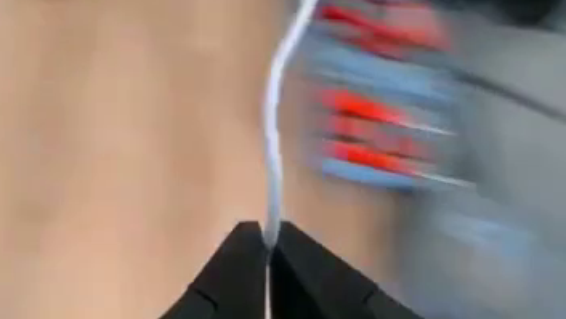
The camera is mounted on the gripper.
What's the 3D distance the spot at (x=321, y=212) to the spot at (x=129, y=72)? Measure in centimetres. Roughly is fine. 20 centimetres.
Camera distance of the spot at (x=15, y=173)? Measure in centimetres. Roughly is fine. 30 centimetres.
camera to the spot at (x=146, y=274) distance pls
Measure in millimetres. 329 millimetres.
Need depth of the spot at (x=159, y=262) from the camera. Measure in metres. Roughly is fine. 0.34 metres.
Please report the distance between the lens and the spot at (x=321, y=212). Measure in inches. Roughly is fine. 17 inches.
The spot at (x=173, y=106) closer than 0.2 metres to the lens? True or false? False.
